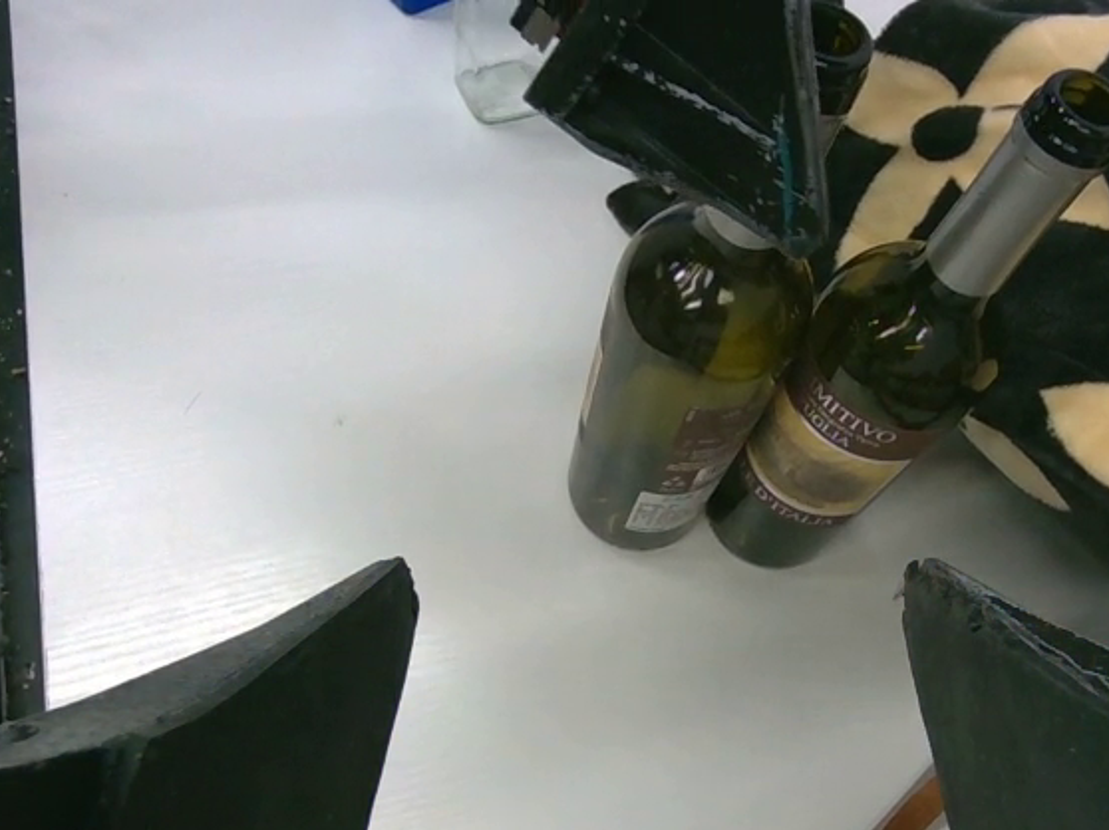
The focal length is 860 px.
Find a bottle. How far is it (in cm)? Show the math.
Position in the image: (889, 376)
Edge pixels: (838, 270), (991, 355)
Apparent size = √((991 − 838)² + (355 − 270)²) = 175 px
Real size ≈ 6.3 cm
Distance = focal length × real size ÷ apparent size = 860 × 6.3 ÷ 175 = 31.0 cm
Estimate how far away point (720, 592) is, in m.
0.462
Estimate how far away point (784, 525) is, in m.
0.414
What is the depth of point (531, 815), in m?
0.396
